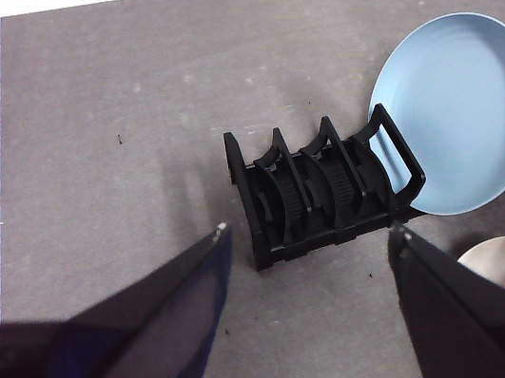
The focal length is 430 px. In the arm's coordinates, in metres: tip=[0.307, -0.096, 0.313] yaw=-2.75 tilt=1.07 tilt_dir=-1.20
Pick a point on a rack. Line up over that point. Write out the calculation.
Rack: pixel (314, 189)
Spot straight below the gripper: below the picture
Offset right in the picture ~ 0.014 m
Offset up in the picture ~ 0.219 m
Picture right, in the arm's axes = (cos(yaw), sin(yaw)) = (cos(-2.75), sin(-2.75)) = (-0.924, -0.382)
Picture up, in the arm's axes = (-sin(yaw), cos(yaw)) = (0.382, -0.924)
Move = offset right * picture right + offset up * picture up = 0.014 * (-0.924, -0.382) + 0.219 * (0.382, -0.924) = (0.071, -0.208) m
Goal = tip + move = (0.307, -0.096) + (0.071, -0.208) = (0.378, -0.304) m
Distance to move = sqrt(0.071**2 + (-0.208)**2) = 0.220 m
Lined up to begin with (within 0.02 m)? 0.220 >= 0.02, so no
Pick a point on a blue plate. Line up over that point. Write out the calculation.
Blue plate: pixel (456, 112)
Spot straight below the gripper: below the picture
Offset right in the picture ~ 0.160 m
Offset up in the picture ~ 0.268 m
Picture right, in the arm's axes = (cos(yaw), sin(yaw)) = (cos(-2.75), sin(-2.75)) = (-0.924, -0.382)
Picture up, in the arm's axes = (-sin(yaw), cos(yaw)) = (0.382, -0.924)
Move = offset right * picture right + offset up * picture up = 0.160 * (-0.924, -0.382) + 0.268 * (0.382, -0.924) = (-0.045, -0.309) m
Goal = tip + move = (0.307, -0.096) + (-0.045, -0.309) = (0.262, -0.405) m
Distance to move = sqrt((-0.045)**2 + (-0.309)**2) = 0.312 m
Lined up to begin with (within 0.02 m)? 0.312 >= 0.02, so no
